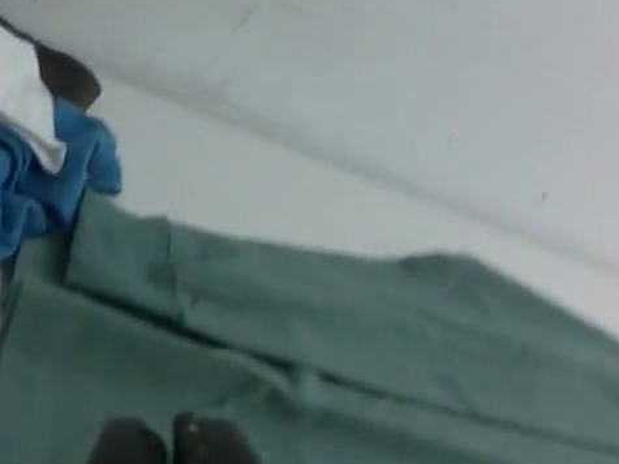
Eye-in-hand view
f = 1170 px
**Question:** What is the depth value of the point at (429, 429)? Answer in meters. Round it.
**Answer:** Looks like 0.56 m.

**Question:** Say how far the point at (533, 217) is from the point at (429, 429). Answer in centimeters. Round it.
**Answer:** I get 40 cm.

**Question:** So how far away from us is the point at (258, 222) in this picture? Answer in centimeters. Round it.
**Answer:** Roughly 71 cm from the viewpoint.

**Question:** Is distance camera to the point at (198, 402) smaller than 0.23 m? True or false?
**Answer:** False.

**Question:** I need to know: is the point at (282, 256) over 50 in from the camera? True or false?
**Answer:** False.

